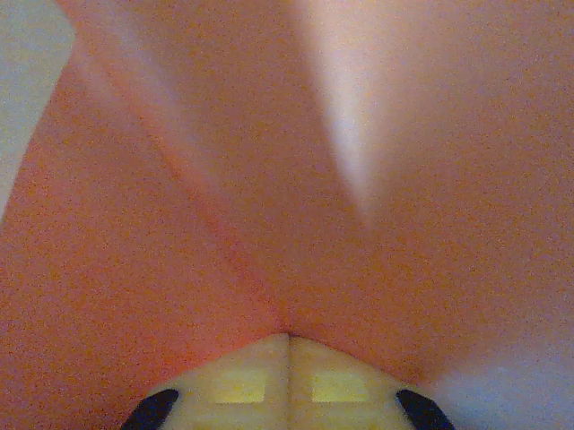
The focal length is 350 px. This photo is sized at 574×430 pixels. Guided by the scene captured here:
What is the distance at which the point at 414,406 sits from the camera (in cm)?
5.9

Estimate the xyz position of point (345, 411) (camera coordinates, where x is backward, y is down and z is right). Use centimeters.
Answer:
(-5.9, 3.2, 1.0)

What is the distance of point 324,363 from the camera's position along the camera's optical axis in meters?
0.07

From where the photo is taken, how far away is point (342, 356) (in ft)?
0.25

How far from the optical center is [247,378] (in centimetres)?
7.1

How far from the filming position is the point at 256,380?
7.0 cm

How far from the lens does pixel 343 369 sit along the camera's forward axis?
7.3 cm

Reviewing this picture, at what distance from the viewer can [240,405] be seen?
0.06 m

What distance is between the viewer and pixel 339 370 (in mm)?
72

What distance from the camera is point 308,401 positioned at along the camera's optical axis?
61mm
